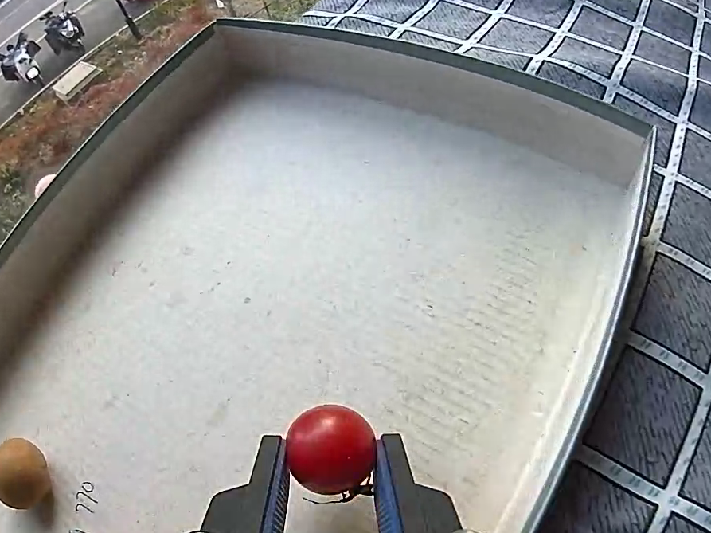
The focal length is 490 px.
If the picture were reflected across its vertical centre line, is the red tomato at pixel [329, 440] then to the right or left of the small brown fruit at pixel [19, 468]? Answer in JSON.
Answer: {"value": "left"}
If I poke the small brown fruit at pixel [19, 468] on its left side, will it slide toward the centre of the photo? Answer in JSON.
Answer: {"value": "yes"}
